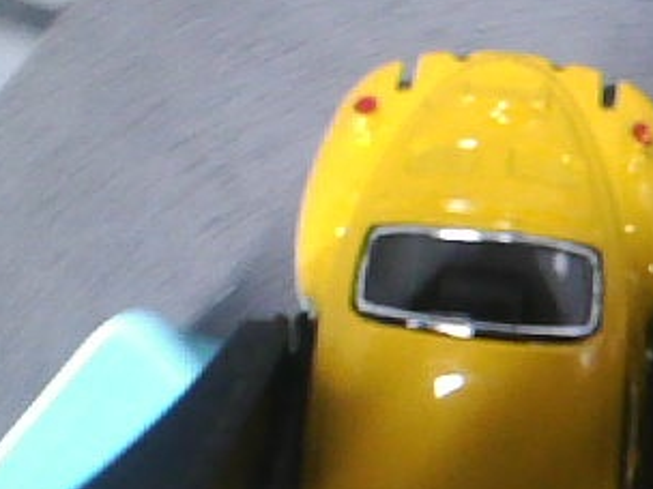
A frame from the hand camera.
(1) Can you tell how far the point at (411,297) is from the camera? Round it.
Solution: 11 cm
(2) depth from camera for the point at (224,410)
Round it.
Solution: 10 cm
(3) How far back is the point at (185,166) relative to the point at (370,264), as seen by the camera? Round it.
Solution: 33 cm
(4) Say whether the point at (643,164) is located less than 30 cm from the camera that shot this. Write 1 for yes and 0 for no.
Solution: 1
